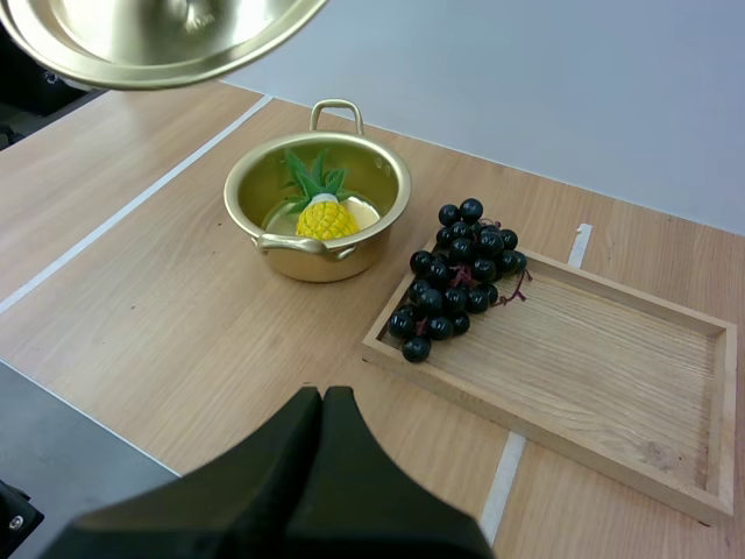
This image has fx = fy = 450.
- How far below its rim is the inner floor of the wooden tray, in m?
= 0.016
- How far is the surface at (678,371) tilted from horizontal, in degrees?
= 1
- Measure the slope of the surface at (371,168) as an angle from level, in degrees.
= 81
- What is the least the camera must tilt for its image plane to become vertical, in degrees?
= 50
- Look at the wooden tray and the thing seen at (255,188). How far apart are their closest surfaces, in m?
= 0.039
